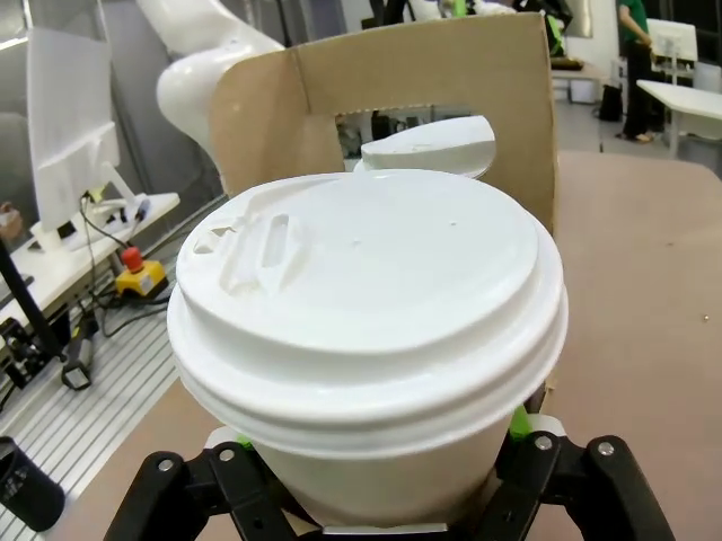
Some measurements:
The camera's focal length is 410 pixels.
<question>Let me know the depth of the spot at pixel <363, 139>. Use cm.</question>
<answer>219 cm</answer>
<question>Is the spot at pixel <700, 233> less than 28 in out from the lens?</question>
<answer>Yes</answer>
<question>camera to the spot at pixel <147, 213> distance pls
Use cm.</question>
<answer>83 cm</answer>
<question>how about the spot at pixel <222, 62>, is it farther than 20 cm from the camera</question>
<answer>Yes</answer>
